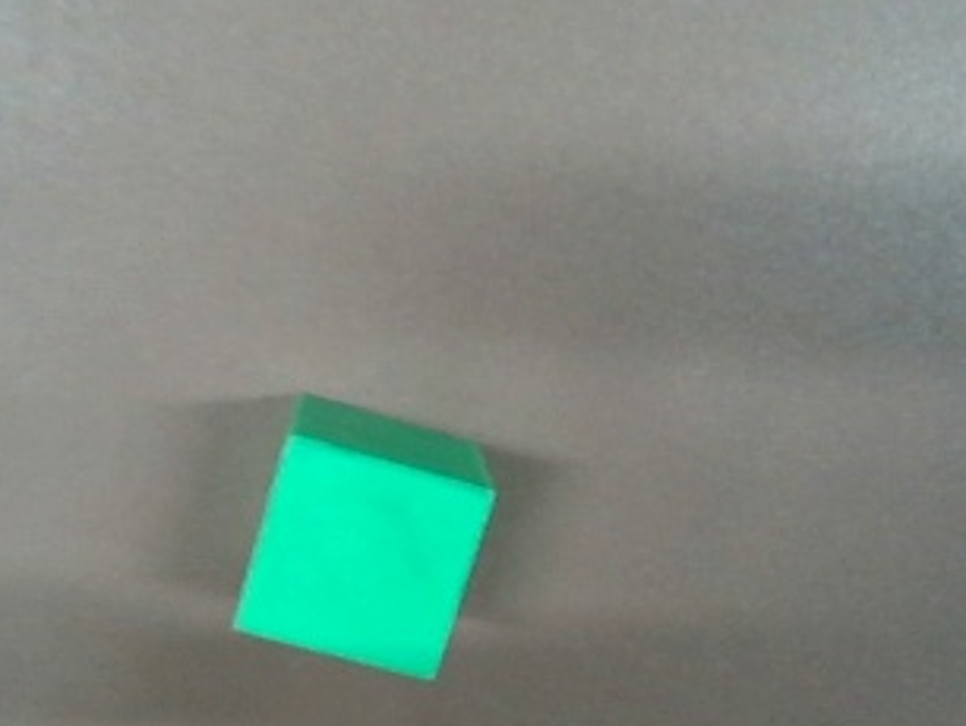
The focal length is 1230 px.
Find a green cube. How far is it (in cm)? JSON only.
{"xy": [361, 563], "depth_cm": 21.3}
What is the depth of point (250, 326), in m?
0.231
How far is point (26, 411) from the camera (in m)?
0.236
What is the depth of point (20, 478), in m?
0.239
